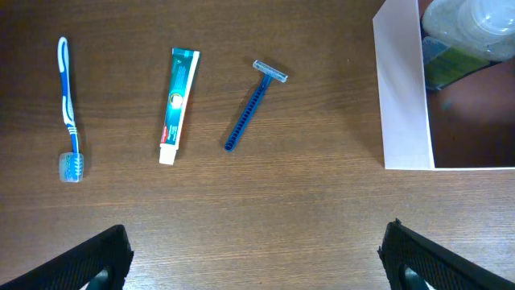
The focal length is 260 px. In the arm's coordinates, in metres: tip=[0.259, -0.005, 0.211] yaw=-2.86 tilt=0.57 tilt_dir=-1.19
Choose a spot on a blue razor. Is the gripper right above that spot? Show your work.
Blue razor: at (270, 72)
Where the gripper would land: (267, 193)
Error right in the image ≈ 0.003 m
Error up in the image ≈ 0.145 m
Image right, in the arm's axes = (cos(yaw), sin(yaw)) = (cos(-2.86), sin(-2.86)) = (-0.961, -0.278)
Image up, in the arm's axes = (-sin(yaw), cos(yaw)) = (0.278, -0.961)
Move = error right × image right + error up × image up = 0.003 × (-0.961, -0.278) + 0.145 × (0.278, -0.961) = (0.037, -0.140) m
Goal = tip + move = (0.259, -0.005) + (0.037, -0.140) = (0.296, -0.145) m
Distance to move = √(0.037² + (-0.140)²) = 0.145 m
Lined up (within 0.02 m)? 0.145 ≥ 0.02, so no
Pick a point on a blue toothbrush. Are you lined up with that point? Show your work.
Blue toothbrush: at (72, 158)
Where the gripper would land: (267, 193)
Error right in the image ≈ -0.237 m
Error up in the image ≈ 0.040 m
Image right, in the arm's axes = (cos(yaw), sin(yaw)) = (cos(-2.86), sin(-2.86)) = (-0.961, -0.278)
Image up, in the arm's axes = (-sin(yaw), cos(yaw)) = (0.278, -0.961)
Move = error right × image right + error up × image up = -0.237 × (-0.961, -0.278) + 0.040 × (0.278, -0.961) = (0.239, 0.027) m
Goal = tip + move = (0.259, -0.005) + (0.239, 0.027) = (0.498, 0.022) m
Distance to move = √(0.239² + 0.027²) = 0.241 m
Lined up (within 0.02 m)? 0.241 ≥ 0.02, so no
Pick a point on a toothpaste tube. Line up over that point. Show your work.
Toothpaste tube: at (185, 57)
Where the gripper would land: (267, 193)
Error right in the image ≈ -0.104 m
Error up in the image ≈ 0.167 m
Image right, in the arm's axes = (cos(yaw), sin(yaw)) = (cos(-2.86), sin(-2.86)) = (-0.961, -0.278)
Image up, in the arm's axes = (-sin(yaw), cos(yaw)) = (0.278, -0.961)
Move = error right × image right + error up × image up = -0.104 × (-0.961, -0.278) + 0.167 × (0.278, -0.961) = (0.146, -0.132) m
Goal = tip + move = (0.259, -0.005) + (0.146, -0.132) = (0.405, -0.137) m
Distance to move = √(0.146² + (-0.132)²) = 0.197 m
Lined up already (within 0.02 m)? 0.197 ≥ 0.02, so no
